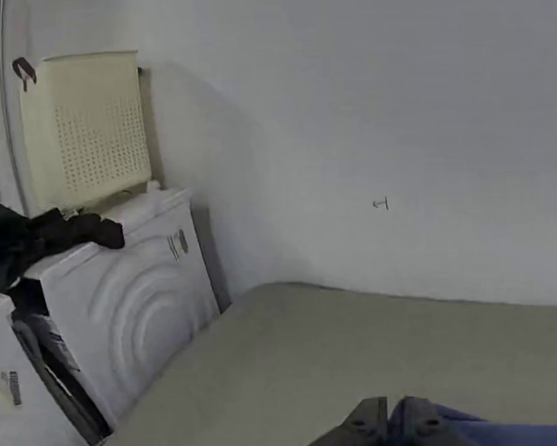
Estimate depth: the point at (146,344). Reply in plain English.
The point at (146,344) is at a depth of 96.6 cm.
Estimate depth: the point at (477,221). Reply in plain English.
The point at (477,221) is at a depth of 85.1 cm.
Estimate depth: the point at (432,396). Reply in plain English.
The point at (432,396) is at a depth of 60.3 cm.
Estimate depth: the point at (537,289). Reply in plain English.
The point at (537,289) is at a depth of 81.1 cm.
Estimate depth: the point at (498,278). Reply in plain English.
The point at (498,278) is at a depth of 86.5 cm.
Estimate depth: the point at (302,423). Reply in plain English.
The point at (302,423) is at a depth of 62.2 cm.
